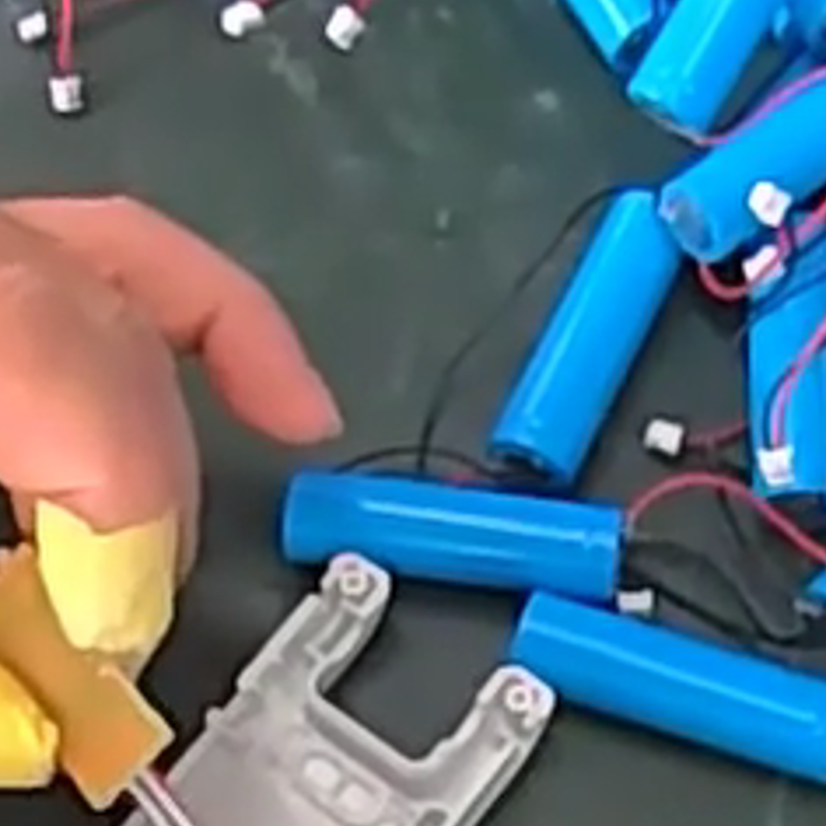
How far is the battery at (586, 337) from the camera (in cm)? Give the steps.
Edge pixels: (654, 193), (520, 464)
True size ~ 4.7 cm
Size in pixels = sqrt((654 - 520)**2 + (464 - 193)**2) = 302 px
Focal length ~ 2140 px
Depth = focal length * true size / size in pixels = 2140 * 4.7 / 302 = 33.3 cm
